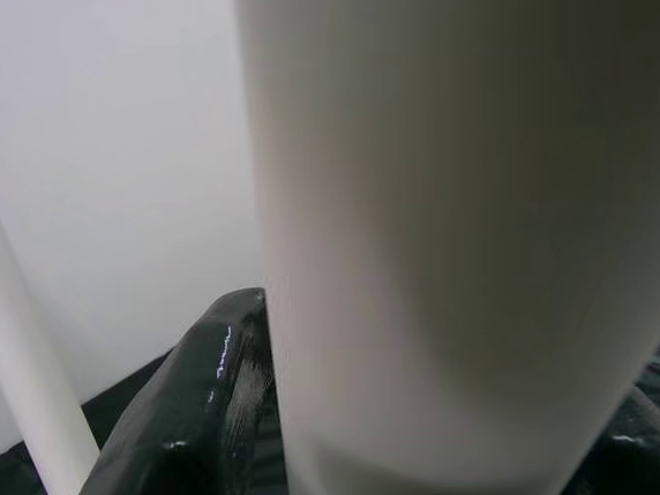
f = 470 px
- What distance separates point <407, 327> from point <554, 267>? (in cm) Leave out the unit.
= 1.9
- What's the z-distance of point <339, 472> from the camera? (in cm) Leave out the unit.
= 6.4
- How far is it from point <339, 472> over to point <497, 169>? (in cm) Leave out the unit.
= 4.5
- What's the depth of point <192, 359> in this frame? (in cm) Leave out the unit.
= 6.6
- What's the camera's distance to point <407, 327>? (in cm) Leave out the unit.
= 5.9
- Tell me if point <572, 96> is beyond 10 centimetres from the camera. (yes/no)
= no
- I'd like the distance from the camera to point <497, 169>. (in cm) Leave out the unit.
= 4.8
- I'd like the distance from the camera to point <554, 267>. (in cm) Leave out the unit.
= 5.3
